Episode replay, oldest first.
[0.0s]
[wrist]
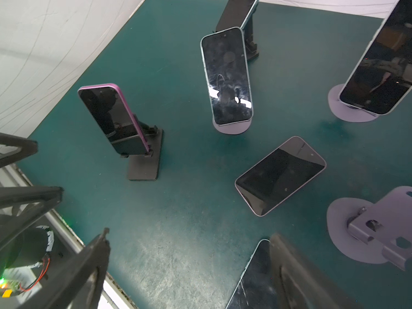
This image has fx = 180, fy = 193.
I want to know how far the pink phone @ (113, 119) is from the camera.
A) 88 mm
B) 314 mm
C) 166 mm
B
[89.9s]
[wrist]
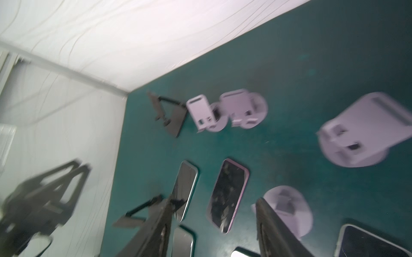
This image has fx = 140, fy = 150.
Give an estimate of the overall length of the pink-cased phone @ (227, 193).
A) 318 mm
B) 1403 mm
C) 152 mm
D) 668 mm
C
